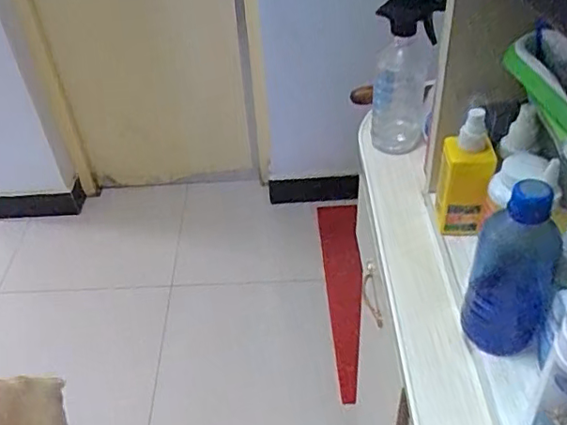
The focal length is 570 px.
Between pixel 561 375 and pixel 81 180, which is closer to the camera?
pixel 561 375

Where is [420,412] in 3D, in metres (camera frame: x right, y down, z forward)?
(0.135, 0.200, 0.582)

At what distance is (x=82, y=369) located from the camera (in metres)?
1.717

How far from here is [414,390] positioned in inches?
23.64

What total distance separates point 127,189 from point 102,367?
2.574 ft

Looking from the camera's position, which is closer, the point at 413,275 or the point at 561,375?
the point at 561,375

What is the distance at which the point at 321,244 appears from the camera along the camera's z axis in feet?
6.930

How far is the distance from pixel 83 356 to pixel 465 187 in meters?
1.471

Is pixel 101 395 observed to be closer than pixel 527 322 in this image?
No

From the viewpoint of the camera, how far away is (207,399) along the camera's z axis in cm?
155.4

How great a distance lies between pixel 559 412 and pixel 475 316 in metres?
0.136

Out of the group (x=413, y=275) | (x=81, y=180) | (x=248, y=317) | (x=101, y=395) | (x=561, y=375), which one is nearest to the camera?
(x=561, y=375)

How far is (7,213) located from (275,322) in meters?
1.128

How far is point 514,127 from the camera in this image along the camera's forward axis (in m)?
0.614

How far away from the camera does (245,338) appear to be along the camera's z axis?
1.730m

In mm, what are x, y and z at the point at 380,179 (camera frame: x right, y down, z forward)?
(140, -48, 839)

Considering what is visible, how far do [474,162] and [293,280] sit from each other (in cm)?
129.4

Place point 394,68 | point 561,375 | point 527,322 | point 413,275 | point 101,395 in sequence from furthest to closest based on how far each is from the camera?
point 101,395
point 394,68
point 413,275
point 527,322
point 561,375

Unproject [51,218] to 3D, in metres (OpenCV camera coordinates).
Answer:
(-0.876, 0.022, 2.076)

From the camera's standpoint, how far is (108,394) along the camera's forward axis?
1.600 meters

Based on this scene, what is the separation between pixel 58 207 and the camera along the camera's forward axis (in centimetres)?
207.3

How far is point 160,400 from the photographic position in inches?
61.14

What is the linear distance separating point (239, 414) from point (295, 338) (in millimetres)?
290
